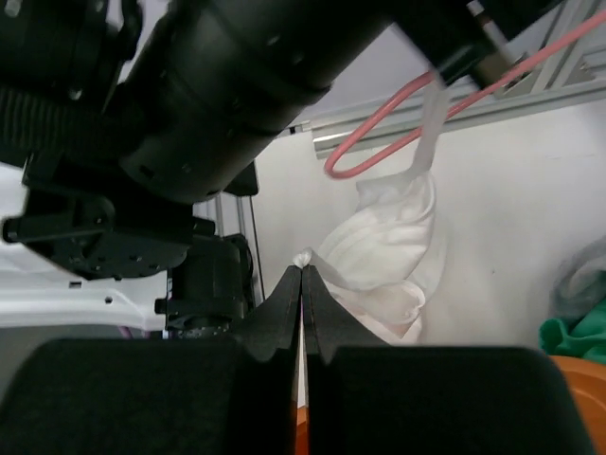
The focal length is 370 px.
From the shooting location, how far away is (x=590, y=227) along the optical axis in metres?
0.42

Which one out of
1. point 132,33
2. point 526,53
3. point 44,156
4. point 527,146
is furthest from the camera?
point 527,146

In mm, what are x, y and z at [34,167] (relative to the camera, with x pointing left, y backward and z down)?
(98, -133, -24)

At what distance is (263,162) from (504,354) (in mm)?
516

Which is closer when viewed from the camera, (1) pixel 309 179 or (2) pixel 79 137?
(2) pixel 79 137

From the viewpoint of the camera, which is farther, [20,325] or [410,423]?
[20,325]

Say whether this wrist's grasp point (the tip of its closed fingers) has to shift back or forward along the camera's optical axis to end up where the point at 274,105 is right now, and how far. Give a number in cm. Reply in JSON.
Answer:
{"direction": "back", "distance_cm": 3.1}

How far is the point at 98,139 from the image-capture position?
12.2 centimetres

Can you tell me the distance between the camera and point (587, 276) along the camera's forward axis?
0.30m

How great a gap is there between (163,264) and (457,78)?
5.97 inches

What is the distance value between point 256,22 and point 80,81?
5.1 centimetres

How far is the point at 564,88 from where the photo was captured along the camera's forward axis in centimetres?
45.8

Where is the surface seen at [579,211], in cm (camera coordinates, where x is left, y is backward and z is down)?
(-32.3, -42.9, -2.4)

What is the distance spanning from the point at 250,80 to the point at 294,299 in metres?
0.07

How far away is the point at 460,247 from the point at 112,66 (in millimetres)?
412

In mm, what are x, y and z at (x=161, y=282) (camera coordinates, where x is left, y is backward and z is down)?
(116, -301, 41)

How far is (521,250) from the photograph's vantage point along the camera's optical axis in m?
0.42

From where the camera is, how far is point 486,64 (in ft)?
0.31

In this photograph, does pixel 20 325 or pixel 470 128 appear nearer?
pixel 20 325

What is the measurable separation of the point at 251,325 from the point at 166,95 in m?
0.08

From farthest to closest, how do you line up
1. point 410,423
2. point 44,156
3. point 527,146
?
point 527,146, point 44,156, point 410,423

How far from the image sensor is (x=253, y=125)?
123 millimetres

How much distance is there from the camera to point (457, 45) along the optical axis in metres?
0.09

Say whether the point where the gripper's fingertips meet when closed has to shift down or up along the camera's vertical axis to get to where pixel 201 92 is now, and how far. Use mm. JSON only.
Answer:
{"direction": "up", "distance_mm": 61}

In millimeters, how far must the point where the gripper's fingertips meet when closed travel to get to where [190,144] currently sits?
65

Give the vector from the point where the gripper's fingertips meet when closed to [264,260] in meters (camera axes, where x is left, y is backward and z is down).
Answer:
(0.048, -0.317, 0.018)

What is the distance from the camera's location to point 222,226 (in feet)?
1.62
